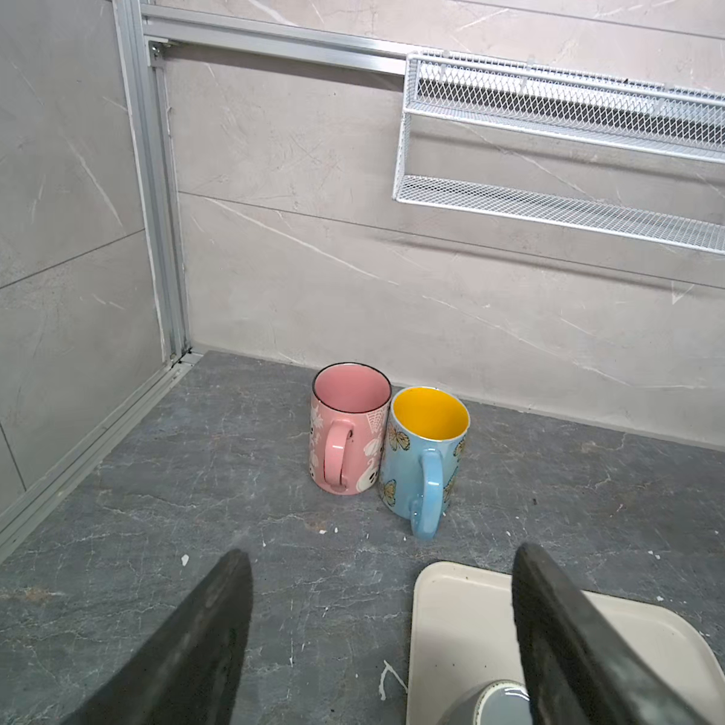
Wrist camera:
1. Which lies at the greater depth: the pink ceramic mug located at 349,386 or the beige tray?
The pink ceramic mug
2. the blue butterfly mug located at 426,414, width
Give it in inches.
3.1 inches
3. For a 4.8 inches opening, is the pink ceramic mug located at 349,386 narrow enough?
Yes
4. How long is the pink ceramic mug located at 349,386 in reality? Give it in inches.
5.6 inches
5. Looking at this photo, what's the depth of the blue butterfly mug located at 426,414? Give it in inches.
18.2 inches
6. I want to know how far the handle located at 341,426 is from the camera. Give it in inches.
15.4 inches
